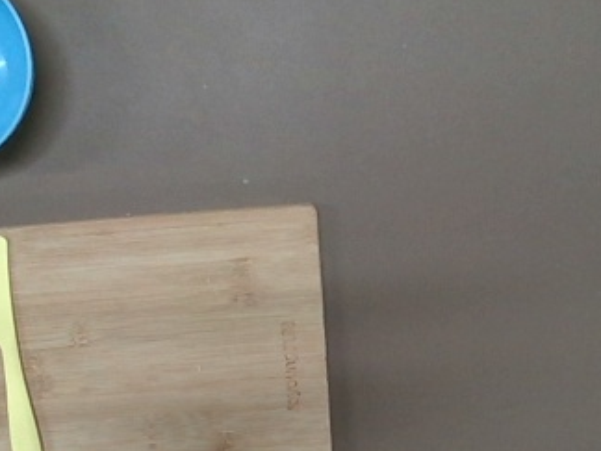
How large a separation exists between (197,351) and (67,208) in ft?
0.46

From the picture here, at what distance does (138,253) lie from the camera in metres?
0.51

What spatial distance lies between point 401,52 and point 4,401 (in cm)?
38.5

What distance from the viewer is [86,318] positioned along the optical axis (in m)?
0.51

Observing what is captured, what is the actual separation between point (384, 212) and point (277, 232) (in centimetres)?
8.2

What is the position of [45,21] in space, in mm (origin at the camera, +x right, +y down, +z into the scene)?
(-180, -143, 503)

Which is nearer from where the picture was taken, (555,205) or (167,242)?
(167,242)

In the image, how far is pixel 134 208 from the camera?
520 mm

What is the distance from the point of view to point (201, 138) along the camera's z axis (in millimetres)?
519

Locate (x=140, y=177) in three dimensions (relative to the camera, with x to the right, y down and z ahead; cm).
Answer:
(-11.7, -3.5, 51.9)

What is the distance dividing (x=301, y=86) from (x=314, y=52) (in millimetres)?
25

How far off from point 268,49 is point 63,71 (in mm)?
146

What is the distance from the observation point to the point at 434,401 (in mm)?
553

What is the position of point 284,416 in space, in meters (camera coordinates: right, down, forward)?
(-0.012, 0.143, 0.530)

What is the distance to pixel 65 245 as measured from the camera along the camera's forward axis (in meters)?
0.51

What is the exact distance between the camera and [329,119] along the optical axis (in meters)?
0.53

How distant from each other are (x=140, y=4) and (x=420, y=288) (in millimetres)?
288

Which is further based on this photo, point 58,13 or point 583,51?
point 583,51

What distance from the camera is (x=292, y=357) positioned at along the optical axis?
0.53m

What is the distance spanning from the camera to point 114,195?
518 millimetres
